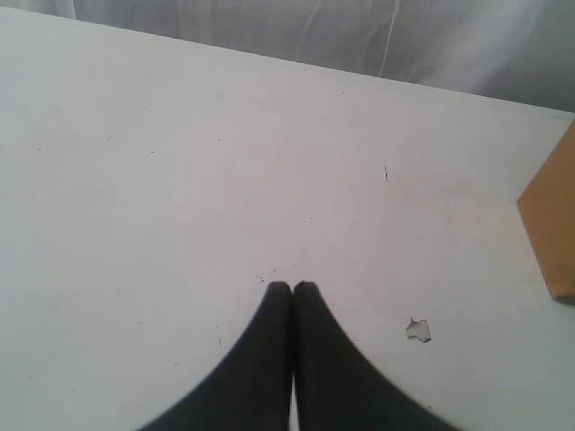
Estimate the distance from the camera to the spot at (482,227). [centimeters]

47.6 cm

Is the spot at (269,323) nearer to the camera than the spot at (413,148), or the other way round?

the spot at (269,323)

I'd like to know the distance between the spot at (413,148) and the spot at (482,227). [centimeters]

14.6 cm

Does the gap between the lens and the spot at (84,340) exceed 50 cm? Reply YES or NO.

NO

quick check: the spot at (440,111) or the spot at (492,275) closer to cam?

the spot at (492,275)

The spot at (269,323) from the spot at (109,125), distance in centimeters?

48.9 cm

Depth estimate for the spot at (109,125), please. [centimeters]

52.2 cm

